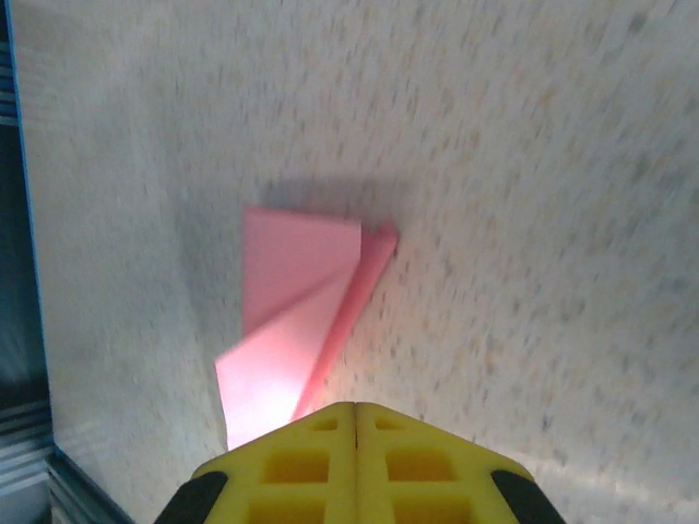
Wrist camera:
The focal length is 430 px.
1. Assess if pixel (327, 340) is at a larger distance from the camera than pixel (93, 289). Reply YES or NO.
NO
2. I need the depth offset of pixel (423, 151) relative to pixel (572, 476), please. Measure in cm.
Along the depth axis, pixel (423, 151) lies beyond pixel (572, 476) by 2.7 cm.
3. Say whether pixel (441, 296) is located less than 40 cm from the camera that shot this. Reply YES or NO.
YES
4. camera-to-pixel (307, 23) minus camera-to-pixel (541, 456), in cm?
Relative to the camera, pixel (307, 23) is deeper than pixel (541, 456) by 5.7 cm.
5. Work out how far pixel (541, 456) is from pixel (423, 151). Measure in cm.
distance from pixel (541, 456) to pixel (423, 151) is roughly 11.1 cm
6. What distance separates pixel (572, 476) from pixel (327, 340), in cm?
The vector from pixel (572, 476) to pixel (327, 340) has a length of 9.9 cm.
